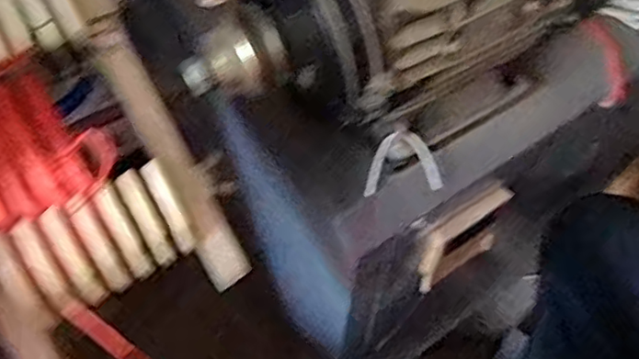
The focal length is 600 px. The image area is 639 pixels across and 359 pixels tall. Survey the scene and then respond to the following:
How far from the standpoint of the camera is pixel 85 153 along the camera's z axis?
0.893ft

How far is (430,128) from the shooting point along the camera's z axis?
0.386m

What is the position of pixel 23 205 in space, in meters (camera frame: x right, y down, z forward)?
(-0.127, 0.010, 0.263)

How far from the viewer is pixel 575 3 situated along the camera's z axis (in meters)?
0.354

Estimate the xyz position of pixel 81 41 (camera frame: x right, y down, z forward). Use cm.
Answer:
(-11.6, -6.8, 28.7)

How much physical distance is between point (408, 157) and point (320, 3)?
0.133 meters

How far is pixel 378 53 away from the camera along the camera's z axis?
303 millimetres

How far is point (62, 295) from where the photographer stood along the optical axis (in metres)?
0.268

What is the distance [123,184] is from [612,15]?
397 mm

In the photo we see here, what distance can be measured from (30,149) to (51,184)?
0.059 ft

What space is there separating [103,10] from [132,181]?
0.098 metres

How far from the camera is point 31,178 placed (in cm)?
26.5

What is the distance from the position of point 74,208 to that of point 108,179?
0.062 ft

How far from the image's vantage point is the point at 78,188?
0.267 meters

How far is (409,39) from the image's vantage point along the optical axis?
1.002 ft

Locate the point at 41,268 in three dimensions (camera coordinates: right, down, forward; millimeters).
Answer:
(-118, 37, 263)

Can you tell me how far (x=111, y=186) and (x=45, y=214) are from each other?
2.9 centimetres

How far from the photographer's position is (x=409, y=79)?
31.6 cm
